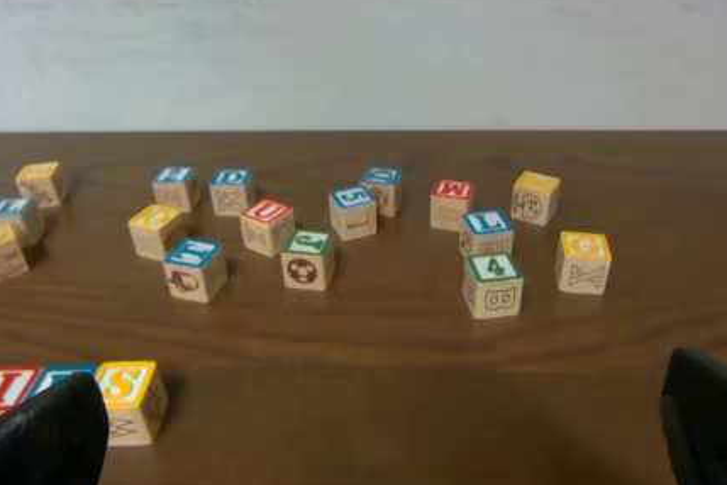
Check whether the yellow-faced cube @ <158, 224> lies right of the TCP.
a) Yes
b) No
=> b
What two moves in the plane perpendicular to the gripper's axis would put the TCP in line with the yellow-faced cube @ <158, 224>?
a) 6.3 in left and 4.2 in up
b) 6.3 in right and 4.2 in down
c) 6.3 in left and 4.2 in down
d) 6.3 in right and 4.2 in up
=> c
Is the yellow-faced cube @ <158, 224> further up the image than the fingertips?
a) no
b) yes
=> b
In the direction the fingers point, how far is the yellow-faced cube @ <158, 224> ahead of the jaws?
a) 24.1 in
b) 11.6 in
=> b
